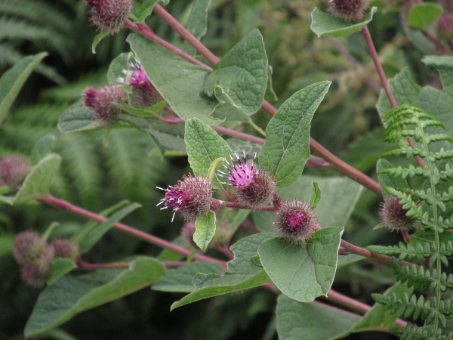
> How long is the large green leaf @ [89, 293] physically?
3.3 inches
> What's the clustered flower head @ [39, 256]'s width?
1.4 inches
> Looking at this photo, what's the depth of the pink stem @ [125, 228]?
19.7 inches
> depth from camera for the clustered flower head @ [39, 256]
20.4 inches
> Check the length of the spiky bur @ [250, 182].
1.0 inches
